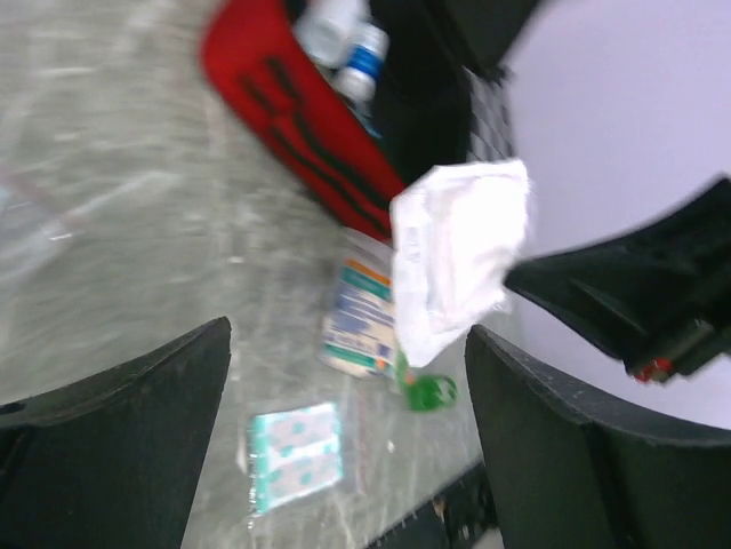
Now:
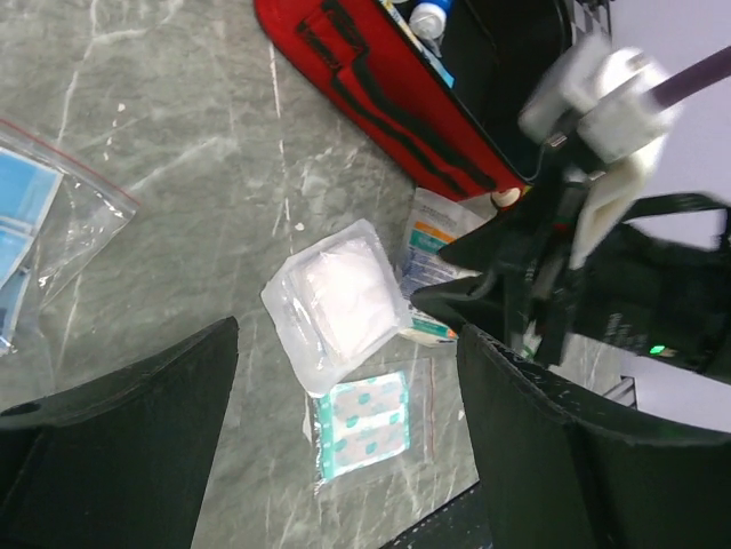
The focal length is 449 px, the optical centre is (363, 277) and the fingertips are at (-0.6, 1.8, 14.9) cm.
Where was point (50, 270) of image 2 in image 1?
out of view
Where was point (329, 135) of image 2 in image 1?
[264, 176]
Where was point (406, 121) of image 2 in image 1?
[336, 166]
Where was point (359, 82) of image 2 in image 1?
[294, 130]
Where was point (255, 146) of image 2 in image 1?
[195, 182]
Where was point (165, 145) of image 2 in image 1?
[107, 175]
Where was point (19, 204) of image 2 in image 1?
out of view
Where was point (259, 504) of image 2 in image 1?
[192, 541]
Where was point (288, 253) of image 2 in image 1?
[225, 284]
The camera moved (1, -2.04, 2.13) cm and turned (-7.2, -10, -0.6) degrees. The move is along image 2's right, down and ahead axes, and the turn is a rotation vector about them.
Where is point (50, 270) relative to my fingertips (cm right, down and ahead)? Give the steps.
Match in image 1: out of view, so can't triangulate
Estimated depth ~ 21.7 cm
Right of the camera ~ -15.4 cm
Down from the camera ~ -0.3 cm
Offset = (right, down, depth) - fingertips = (-15.4, -0.3, 21.7) - (-0.6, 1.8, 14.9) = (-14.8, -2.1, 6.8) cm
Would the fingertips close on that exact spot? no
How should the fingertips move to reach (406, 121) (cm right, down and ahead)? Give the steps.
Match in image 1: (336, 166)
Lens distortion: small
Without the rotation = (336, 166) rotated by (7.2, 10, 0.6) degrees = (417, 103)
Parallax in y = 103 - 121 = -18 px
Pixels from centre = 103 - 277 = -174 px
Depth = (focal length * move down - pixels from centre * move ahead) / parallax = (449 * (-2.04) - (-174) * 2.13) / (-18) = (-915.96 - (-370.62)) / (-18) = -545.34 / (-18) = 30.3 cm
Right of the camera = (x - centre x) * depth / focal length = (406 - 363) * 30.3 / 449 = 2.9 cm
Down from the camera = (y - centre y) * depth / focal length = (121 - 277) * 30.3 / 449 = -10.5 cm
Offset = (right, down, depth) - fingertips = (2.9, -10.5, 30.3) - (-0.6, 1.8, 14.9) = (3.5, -12.3, 15.4) cm
Would the fingertips close on that exact spot? no
